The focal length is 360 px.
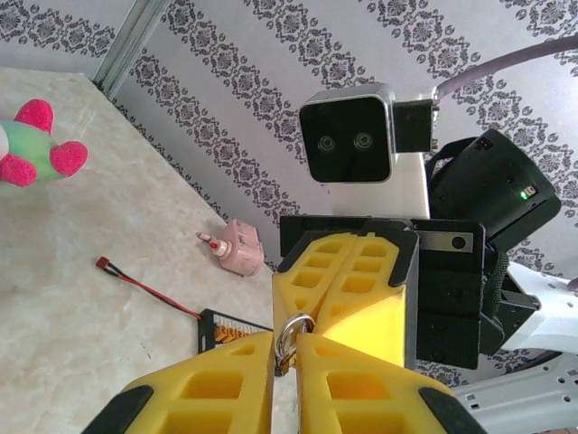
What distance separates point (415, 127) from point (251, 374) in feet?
0.44

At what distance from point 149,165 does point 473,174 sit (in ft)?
1.87

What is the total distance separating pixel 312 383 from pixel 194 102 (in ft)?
2.44

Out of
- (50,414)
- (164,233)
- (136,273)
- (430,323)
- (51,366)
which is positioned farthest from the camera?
(164,233)

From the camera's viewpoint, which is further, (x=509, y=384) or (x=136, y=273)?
(x=136, y=273)

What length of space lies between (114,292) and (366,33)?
1.834 feet

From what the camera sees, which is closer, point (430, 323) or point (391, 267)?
point (391, 267)

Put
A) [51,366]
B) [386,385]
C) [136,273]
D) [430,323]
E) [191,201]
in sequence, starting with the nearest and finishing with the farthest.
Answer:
[386,385]
[430,323]
[51,366]
[136,273]
[191,201]

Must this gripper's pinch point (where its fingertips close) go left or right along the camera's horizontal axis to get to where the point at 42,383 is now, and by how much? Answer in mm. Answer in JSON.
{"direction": "left", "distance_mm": 218}

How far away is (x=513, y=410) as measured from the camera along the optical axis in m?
0.38

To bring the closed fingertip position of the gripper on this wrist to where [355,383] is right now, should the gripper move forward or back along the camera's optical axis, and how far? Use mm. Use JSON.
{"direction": "back", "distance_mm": 21}

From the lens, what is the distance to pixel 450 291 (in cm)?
16.7

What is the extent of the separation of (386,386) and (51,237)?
1.509 ft

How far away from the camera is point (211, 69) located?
0.70 metres

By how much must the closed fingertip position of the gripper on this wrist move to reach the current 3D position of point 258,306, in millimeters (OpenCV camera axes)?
(-42, 111, 506)

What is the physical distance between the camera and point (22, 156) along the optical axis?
397 millimetres

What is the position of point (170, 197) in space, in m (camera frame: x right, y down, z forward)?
(-0.200, -0.040, 0.631)

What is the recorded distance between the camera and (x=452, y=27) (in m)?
0.56

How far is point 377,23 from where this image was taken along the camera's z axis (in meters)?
0.59

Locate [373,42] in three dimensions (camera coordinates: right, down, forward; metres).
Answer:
(0.154, -0.302, 0.600)

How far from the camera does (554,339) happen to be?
28.8 centimetres

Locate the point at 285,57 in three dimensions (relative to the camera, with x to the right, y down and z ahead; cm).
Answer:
(0.5, -29.9, 65.1)

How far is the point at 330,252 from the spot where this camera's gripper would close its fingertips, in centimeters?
7.0

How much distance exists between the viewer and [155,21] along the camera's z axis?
0.70 m

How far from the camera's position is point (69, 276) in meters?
0.40

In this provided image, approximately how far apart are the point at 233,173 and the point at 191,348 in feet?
1.30
